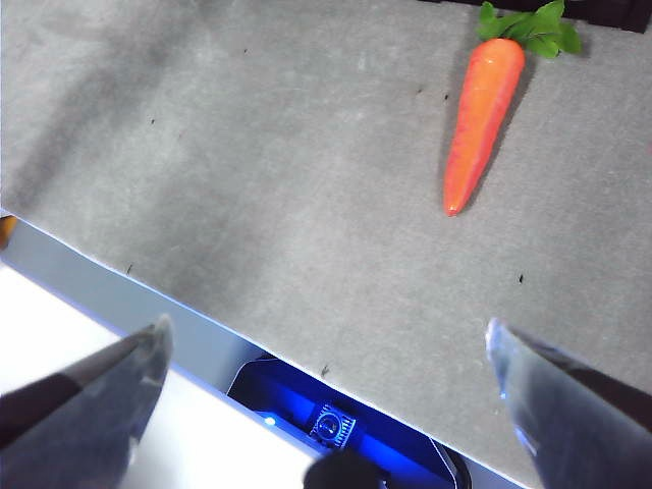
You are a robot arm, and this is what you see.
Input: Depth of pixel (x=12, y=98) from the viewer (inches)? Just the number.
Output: 22.1
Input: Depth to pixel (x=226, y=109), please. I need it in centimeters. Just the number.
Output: 45.7
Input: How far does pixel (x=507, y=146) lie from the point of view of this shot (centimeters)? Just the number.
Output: 36.4
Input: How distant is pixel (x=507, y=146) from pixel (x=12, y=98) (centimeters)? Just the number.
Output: 57.4
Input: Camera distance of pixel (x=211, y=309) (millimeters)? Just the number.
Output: 402
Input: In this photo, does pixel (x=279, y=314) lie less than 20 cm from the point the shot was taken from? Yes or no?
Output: No.
